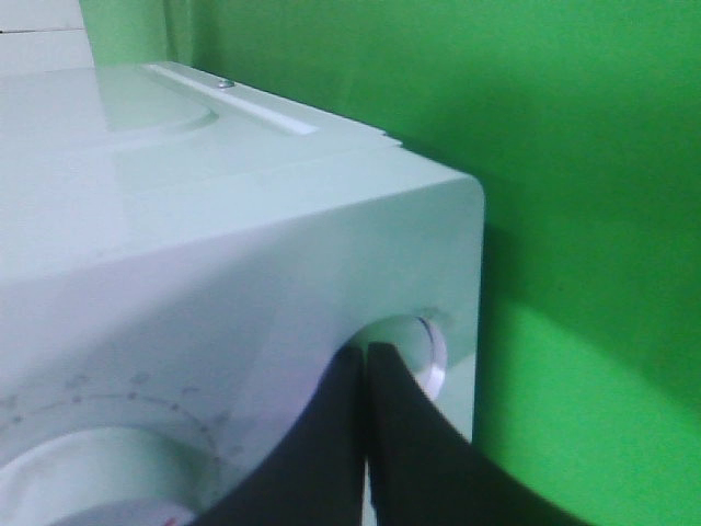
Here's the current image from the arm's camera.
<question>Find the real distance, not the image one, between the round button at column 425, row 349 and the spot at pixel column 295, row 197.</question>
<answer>0.047 m</answer>
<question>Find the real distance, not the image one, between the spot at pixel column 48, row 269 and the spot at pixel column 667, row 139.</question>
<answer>0.107 m</answer>
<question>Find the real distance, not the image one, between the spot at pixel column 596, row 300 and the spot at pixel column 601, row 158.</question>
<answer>0.031 m</answer>
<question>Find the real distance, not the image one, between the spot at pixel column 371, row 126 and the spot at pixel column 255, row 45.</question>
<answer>0.097 m</answer>
